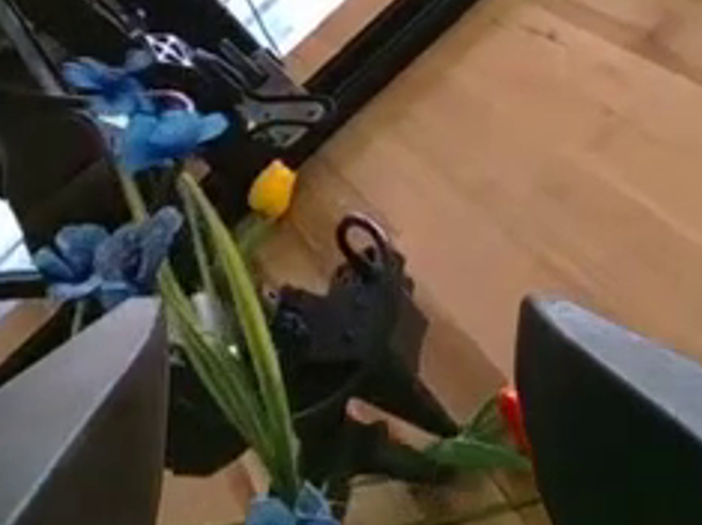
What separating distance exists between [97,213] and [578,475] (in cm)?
39.0

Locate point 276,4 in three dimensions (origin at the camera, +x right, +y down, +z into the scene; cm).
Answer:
(-23.8, -81.4, 298.9)

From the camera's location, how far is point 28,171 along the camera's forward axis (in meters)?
0.467

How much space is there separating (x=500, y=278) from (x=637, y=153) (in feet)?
0.395

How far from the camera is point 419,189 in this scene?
75.1 cm

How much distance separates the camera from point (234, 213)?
873mm

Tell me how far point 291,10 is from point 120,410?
2.938m

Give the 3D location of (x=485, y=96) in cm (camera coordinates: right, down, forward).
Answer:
(10.4, -13.2, 77.0)

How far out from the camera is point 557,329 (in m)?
0.096

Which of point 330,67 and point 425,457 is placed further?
point 330,67

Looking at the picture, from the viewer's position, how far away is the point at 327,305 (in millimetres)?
513

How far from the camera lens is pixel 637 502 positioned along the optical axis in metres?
0.083

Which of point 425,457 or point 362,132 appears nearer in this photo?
point 425,457

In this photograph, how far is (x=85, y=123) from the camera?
0.469m

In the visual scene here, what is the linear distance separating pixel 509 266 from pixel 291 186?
0.836ft

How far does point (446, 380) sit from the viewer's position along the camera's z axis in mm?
626

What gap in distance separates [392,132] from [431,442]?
0.313 metres

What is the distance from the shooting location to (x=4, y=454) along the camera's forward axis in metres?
0.068

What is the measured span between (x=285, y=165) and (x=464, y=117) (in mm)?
180

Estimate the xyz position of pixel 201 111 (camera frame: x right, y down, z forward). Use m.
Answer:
(-0.128, -0.129, 0.810)
